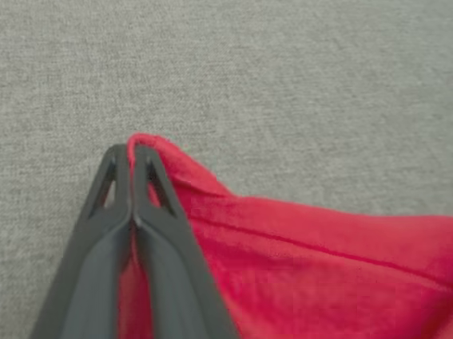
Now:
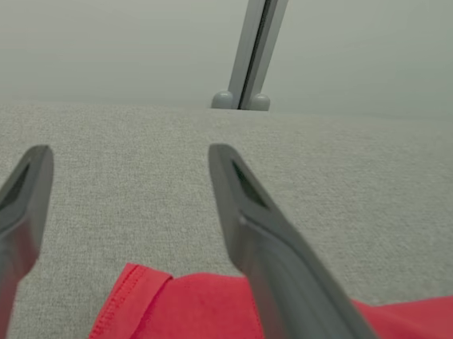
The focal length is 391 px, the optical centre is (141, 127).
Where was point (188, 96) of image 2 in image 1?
out of view
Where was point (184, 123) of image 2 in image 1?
out of view
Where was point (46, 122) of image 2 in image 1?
out of view
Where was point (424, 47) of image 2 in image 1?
out of view
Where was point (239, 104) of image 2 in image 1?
out of view
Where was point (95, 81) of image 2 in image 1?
out of view
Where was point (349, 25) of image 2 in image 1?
out of view
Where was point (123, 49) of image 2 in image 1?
out of view
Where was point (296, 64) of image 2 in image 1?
out of view
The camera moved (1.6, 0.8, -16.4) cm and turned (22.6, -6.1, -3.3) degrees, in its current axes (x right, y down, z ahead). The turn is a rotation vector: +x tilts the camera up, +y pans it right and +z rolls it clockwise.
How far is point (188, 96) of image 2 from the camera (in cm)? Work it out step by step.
Match in image 1: out of view, so can't triangulate
Estimated depth: about 77.7 cm
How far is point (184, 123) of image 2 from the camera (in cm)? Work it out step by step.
Match in image 1: out of view, so can't triangulate
Estimated depth: about 39.6 cm
